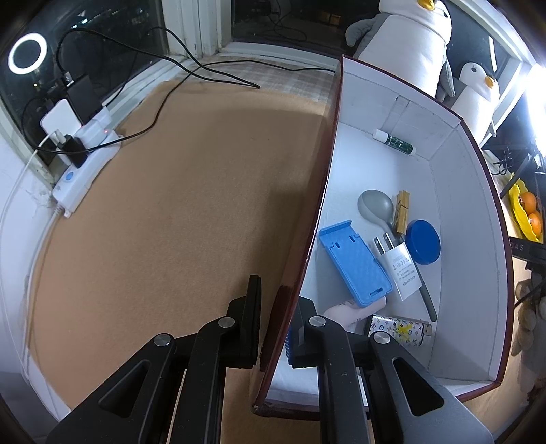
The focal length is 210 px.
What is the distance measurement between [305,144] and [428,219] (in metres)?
0.184

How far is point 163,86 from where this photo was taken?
296mm

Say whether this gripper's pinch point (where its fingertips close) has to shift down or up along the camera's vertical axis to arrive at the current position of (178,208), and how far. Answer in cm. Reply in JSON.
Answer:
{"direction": "up", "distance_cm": 5.3}

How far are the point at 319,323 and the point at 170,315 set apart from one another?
0.134m

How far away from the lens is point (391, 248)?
0.176 metres

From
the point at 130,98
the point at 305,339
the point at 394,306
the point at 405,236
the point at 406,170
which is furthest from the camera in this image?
the point at 130,98

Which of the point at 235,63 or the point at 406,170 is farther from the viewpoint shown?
the point at 235,63

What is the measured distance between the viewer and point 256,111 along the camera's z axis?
0.262 meters

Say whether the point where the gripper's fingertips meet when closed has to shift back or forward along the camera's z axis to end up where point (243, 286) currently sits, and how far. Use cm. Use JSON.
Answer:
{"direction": "forward", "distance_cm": 3.8}

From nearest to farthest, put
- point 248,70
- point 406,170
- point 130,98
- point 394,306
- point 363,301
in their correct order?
1. point 363,301
2. point 394,306
3. point 406,170
4. point 130,98
5. point 248,70

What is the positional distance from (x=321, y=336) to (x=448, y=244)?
0.741 ft

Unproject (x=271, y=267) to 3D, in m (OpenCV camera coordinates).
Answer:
(0.002, 0.034, 0.177)

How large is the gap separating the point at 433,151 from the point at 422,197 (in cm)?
9.5

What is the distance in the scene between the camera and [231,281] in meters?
0.169

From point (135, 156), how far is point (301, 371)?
0.979ft

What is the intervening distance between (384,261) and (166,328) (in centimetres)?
19.6

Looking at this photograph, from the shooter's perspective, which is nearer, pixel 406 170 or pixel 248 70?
pixel 406 170

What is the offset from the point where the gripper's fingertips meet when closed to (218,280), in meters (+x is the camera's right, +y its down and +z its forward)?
(-0.043, 0.010, 0.038)

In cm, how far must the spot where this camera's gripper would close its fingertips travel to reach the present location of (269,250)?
5.4

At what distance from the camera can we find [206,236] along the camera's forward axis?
0.184 metres

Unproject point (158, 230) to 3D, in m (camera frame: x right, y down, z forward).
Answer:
(-0.107, 0.003, 0.183)

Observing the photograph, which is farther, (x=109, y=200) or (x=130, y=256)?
(x=109, y=200)

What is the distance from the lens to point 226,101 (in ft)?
0.890

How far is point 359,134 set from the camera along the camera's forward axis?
258 mm

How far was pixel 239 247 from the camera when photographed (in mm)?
182

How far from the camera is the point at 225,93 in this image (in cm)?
28.3

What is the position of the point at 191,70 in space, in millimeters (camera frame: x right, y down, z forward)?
(-160, -322, 322)
